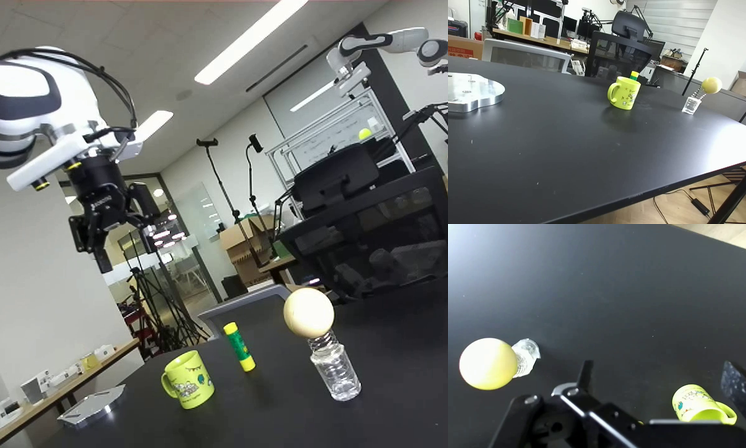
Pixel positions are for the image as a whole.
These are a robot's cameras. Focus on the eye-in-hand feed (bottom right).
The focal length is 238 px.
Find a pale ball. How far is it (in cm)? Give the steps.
Pixel: (487, 364)
Edge pixels: (488, 338), (488, 390)
Apparent span = 390 - 338 = 52 px
Real span ≈ 7.2 cm
Distance from the camera = focal length · real span / apparent span = 238 · 7.2 / 52 = 33.0 cm
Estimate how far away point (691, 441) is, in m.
0.09
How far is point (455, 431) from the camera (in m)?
0.54
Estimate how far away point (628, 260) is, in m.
0.45
